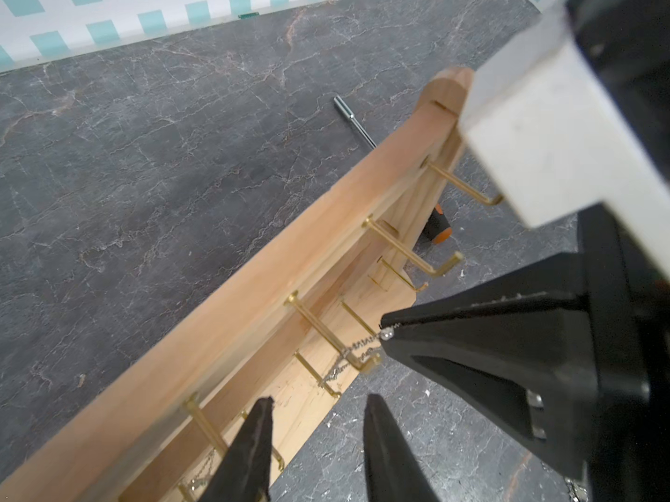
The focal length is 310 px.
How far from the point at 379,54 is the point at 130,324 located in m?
0.415

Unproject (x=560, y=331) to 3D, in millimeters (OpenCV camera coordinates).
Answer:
(64, 21, 94)

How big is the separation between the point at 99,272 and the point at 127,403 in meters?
0.233

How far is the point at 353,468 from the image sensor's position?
24.7cm

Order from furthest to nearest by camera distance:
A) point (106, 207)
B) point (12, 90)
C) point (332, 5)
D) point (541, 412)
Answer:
point (332, 5)
point (12, 90)
point (106, 207)
point (541, 412)

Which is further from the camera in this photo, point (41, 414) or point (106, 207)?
point (106, 207)

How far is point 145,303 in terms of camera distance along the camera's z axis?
0.262 m

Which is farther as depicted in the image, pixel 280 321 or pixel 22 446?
pixel 22 446

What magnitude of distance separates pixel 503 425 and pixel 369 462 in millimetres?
72

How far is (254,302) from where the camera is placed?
10.0 centimetres

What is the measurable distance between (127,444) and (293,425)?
17.3 centimetres

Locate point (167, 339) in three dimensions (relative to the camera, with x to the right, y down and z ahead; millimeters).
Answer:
(-52, 25, 94)

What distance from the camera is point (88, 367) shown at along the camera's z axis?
0.238 m

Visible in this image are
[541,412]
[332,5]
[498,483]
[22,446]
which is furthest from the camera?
[332,5]

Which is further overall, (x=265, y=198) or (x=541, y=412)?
(x=265, y=198)

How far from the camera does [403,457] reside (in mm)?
74

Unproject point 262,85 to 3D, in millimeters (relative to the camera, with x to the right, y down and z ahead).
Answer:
(-88, -187, 369)

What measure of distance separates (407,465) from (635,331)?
6.9cm

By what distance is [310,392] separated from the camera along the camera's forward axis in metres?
0.240

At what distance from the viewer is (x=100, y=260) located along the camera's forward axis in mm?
267

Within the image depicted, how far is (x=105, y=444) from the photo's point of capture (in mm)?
80

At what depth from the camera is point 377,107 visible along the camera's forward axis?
0.384 m

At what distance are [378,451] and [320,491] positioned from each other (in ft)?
0.663
